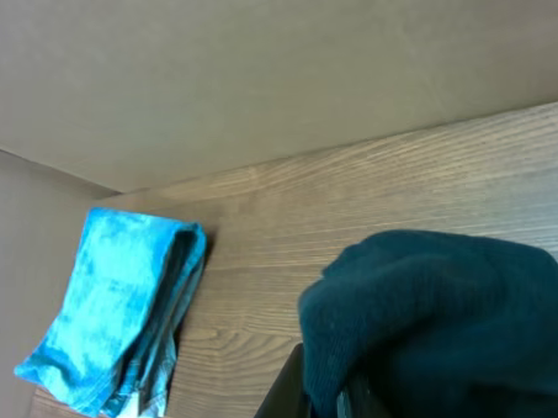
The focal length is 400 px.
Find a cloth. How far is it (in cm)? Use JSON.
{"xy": [101, 359], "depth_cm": 51.4}
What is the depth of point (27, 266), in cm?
77.6
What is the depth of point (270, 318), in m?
0.52
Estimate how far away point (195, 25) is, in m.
0.37
